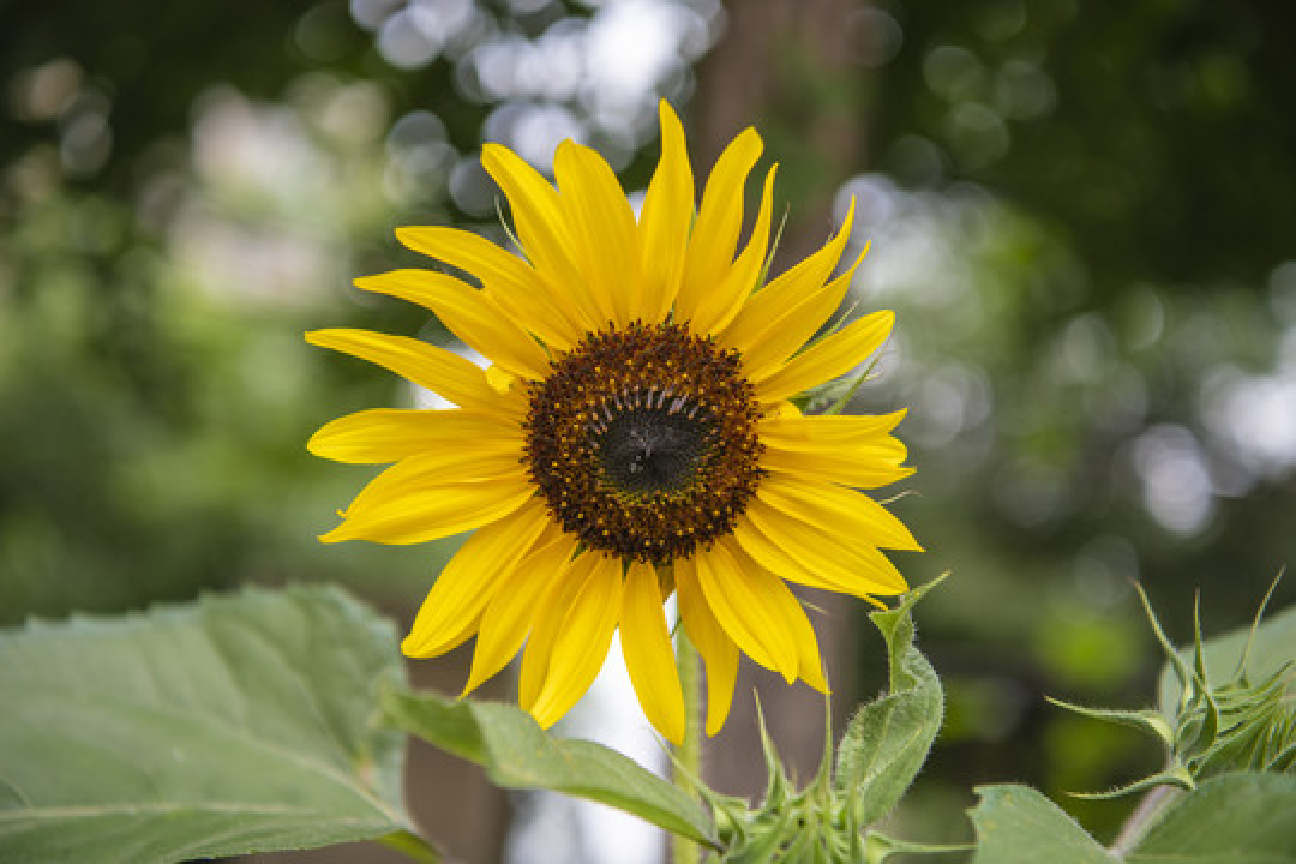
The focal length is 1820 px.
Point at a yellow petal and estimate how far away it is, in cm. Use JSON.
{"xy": [666, 222], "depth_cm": 39.2}
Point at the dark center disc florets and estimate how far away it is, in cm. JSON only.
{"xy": [644, 440], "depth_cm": 43.6}
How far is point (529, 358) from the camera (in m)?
0.42
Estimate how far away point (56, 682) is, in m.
0.46
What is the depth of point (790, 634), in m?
0.39
